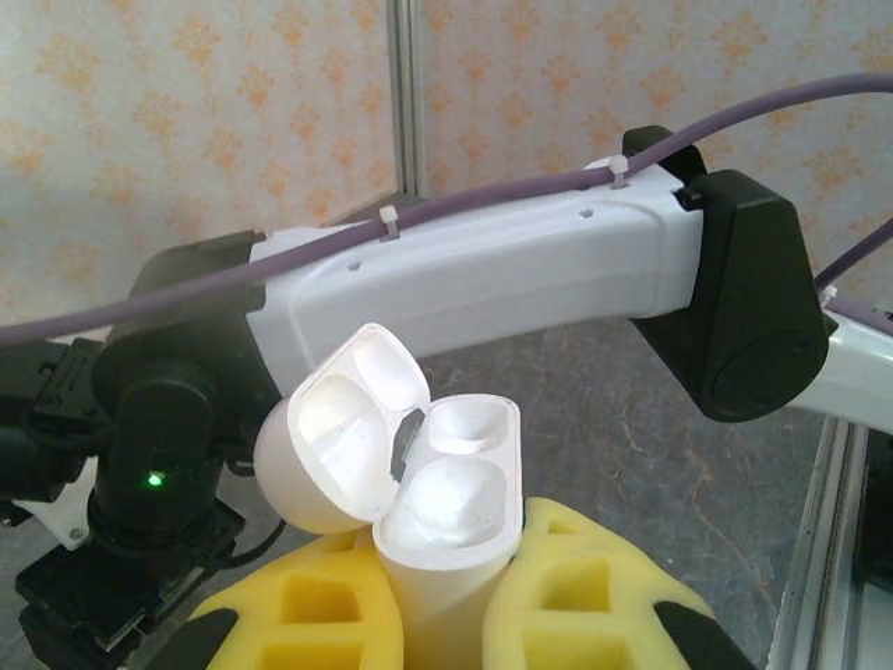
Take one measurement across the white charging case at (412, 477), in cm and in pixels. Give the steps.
Physical size ≈ 4.0 cm
Opposite edges: (318, 369), (497, 574)
Size in pixels = √((497 - 318)² + (574 - 369)²) = 272 px
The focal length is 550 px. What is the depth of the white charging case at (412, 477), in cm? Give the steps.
Depth = focal length × physical size / size in pixels = 550 × 4.0 / 272 = 8.1 cm
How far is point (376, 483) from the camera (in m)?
0.08
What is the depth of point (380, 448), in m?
0.09
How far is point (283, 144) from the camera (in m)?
0.78
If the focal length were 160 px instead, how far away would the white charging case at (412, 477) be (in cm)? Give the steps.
Depth = focal length × physical size / size in pixels = 160 × 4.0 / 272 = 2.4 cm
